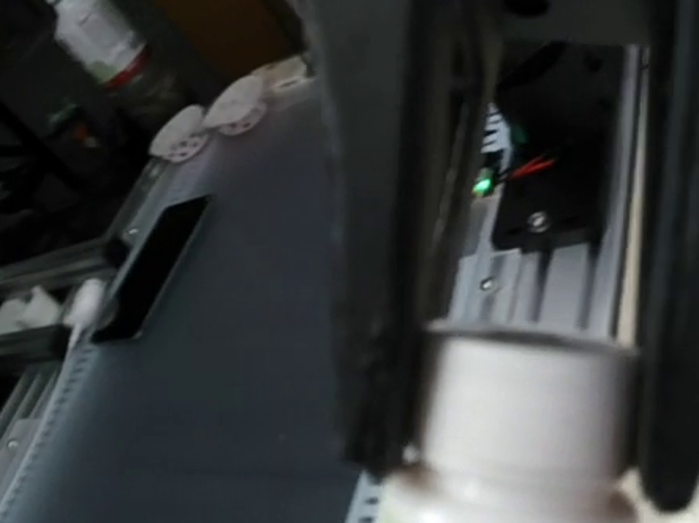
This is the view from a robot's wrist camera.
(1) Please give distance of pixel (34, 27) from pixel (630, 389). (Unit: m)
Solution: 5.118 m
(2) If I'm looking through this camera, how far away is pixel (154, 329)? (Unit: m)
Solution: 0.669 m
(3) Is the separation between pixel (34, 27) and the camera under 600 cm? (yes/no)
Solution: Yes
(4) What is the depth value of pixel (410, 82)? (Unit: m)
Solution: 0.077 m
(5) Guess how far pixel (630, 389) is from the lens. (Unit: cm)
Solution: 7.8 cm
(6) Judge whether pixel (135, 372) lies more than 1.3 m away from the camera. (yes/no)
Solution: No
